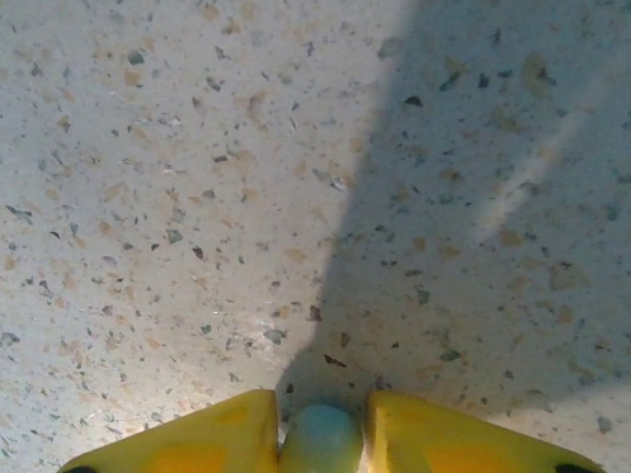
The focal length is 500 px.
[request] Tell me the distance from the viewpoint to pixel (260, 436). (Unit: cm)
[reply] 7
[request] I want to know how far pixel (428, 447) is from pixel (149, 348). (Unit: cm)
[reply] 6
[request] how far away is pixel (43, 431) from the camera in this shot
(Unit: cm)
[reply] 13
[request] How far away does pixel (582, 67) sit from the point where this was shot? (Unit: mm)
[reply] 63
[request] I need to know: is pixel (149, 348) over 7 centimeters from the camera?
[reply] Yep.
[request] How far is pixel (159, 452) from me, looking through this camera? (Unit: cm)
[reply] 7
